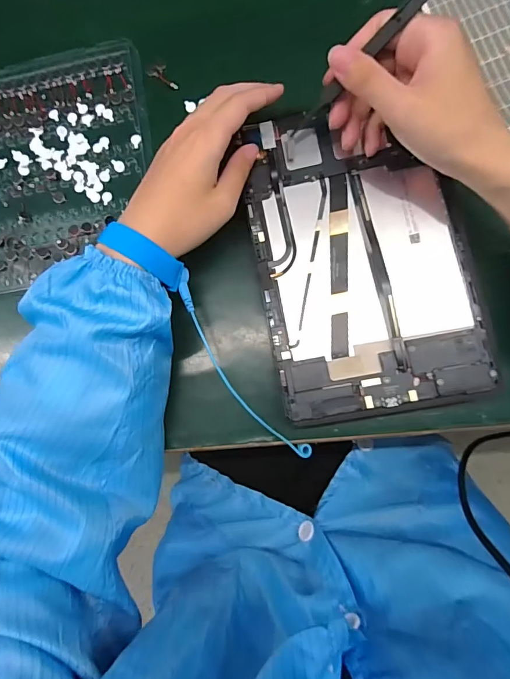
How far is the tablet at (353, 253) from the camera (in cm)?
30.4
